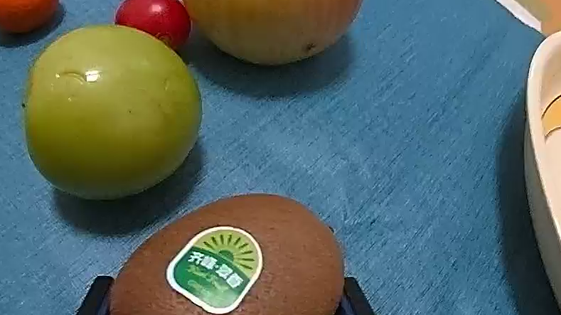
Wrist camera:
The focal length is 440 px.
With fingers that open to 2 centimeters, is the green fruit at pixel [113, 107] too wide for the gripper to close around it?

yes

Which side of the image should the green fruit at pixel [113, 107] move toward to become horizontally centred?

right

